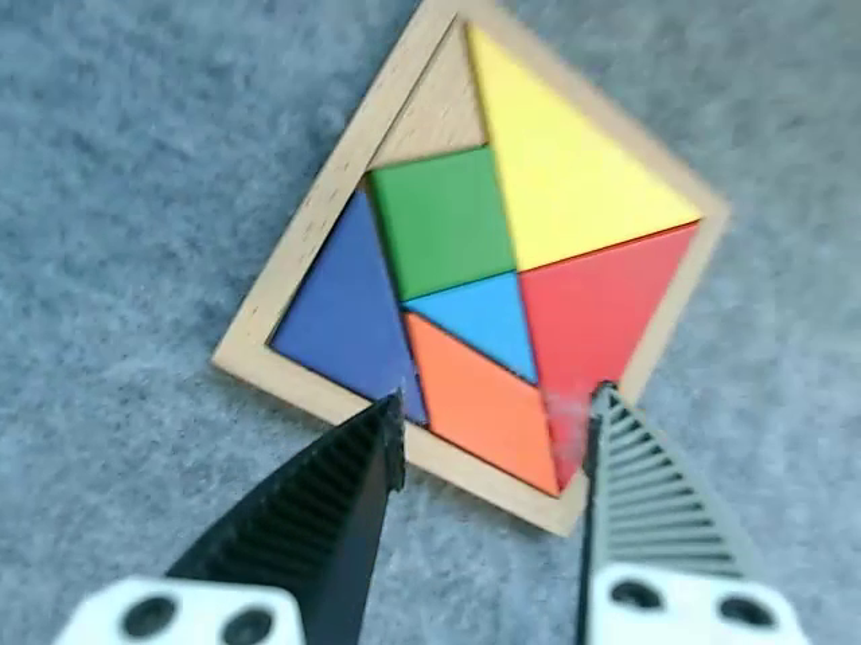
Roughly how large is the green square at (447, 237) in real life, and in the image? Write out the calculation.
True size ≈ 3.5 cm
Edge pixels: (429, 158), (458, 284)
Apparent size = √((458 − 429)² + (284 − 158)²) = 129 px
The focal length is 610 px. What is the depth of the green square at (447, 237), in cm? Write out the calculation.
Depth = focal length × true size / apparent size = 610 × 3.5 / 129 = 16.6 cm
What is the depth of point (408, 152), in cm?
16.1
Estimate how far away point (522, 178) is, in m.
0.173
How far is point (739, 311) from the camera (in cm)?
21.7
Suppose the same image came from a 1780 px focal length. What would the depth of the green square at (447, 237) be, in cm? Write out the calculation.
Depth = focal length × true size / apparent size = 1780 × 3.5 / 129 = 48.3 cm
